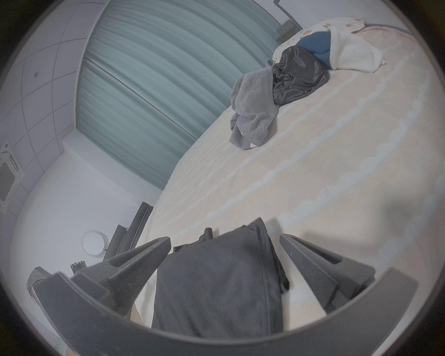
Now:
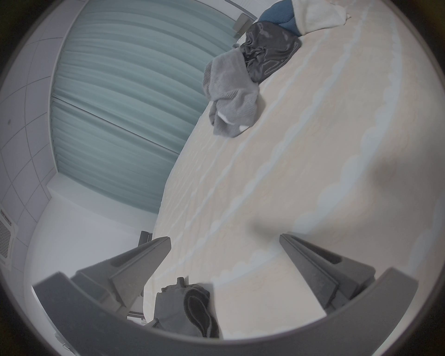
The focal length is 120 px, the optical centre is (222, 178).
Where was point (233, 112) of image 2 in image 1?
[248, 132]
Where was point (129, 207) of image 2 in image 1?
[136, 177]
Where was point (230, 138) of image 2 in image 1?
[241, 149]
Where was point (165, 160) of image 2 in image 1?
[182, 141]
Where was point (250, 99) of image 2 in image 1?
[264, 125]
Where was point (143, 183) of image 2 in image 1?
[155, 158]
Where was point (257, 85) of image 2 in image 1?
[278, 107]
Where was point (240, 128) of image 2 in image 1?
[250, 145]
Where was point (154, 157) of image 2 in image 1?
[172, 137]
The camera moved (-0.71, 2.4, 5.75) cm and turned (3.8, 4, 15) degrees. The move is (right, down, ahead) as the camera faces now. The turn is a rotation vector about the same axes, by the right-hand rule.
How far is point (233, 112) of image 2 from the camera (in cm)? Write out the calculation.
Match in image 1: (248, 132)
Lens distortion: too large to triangulate
Depth by eye ~ 18.9 cm
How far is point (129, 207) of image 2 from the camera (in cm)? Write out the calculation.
Match in image 1: (136, 177)
Lens distortion: too large to triangulate
Depth by eye ~ 203.2 cm
